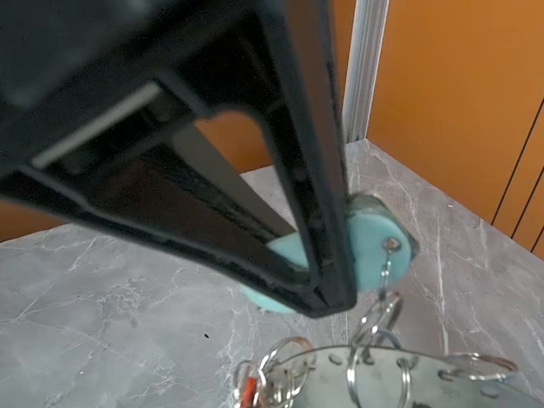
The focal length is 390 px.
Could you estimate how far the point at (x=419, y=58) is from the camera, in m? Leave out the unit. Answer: 0.655
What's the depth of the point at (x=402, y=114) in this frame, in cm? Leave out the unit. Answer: 72.6
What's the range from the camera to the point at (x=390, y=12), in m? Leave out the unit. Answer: 0.685
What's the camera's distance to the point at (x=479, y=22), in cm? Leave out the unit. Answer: 54.2
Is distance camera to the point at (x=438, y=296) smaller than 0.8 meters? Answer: yes
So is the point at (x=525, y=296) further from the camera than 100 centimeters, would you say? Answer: no
